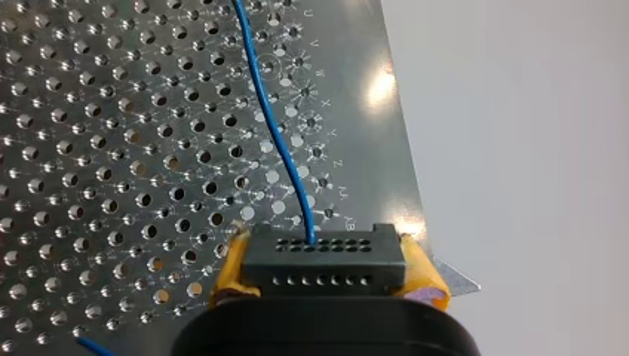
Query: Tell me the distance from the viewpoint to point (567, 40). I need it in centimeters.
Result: 31.4 cm
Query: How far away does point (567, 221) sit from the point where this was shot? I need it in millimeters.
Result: 306 mm
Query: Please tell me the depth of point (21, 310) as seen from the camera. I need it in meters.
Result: 0.264 m
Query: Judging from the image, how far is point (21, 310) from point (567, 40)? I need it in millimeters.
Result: 395 mm
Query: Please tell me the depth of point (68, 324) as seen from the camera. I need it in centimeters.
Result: 26.6 cm
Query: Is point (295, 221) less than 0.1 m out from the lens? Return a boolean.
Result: false
